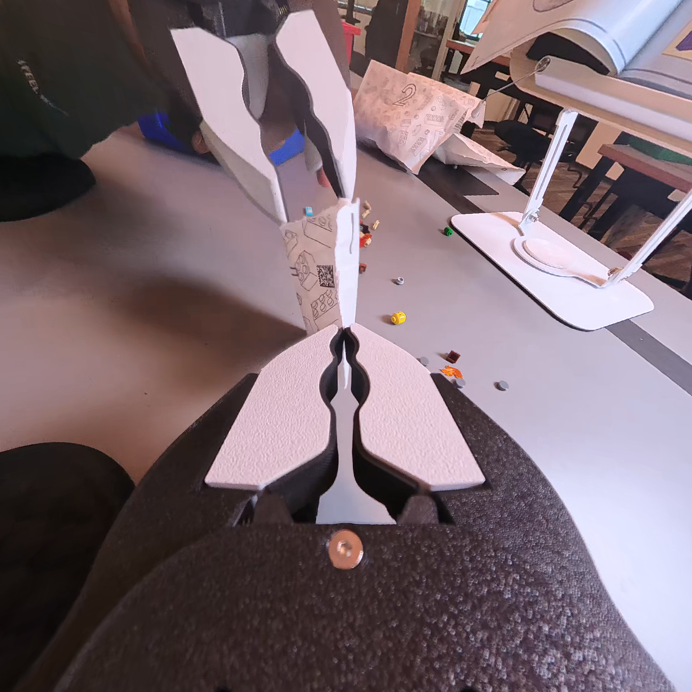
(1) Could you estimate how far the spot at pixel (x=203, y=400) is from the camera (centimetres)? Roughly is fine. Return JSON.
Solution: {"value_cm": 18}
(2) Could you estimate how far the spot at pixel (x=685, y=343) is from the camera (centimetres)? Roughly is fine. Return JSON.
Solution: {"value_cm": 31}
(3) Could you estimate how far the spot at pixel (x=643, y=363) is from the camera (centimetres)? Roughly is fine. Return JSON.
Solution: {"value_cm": 27}
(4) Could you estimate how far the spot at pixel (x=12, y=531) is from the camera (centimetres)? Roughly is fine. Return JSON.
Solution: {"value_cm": 11}
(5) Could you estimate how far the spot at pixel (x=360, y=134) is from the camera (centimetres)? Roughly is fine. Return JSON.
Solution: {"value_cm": 53}
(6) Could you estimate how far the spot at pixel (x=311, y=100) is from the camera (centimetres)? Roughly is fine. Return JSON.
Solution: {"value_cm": 15}
